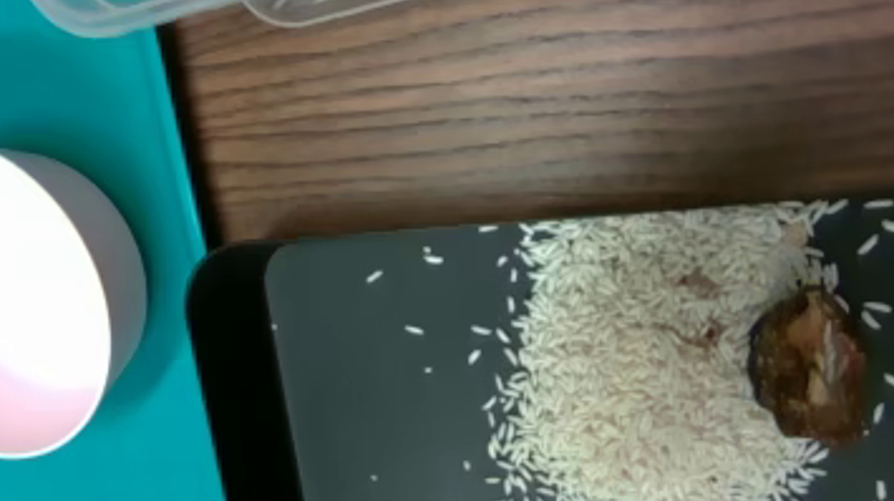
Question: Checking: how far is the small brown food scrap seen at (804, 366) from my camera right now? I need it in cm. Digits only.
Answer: 22.6

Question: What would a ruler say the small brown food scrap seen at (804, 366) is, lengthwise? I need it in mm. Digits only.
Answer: 42

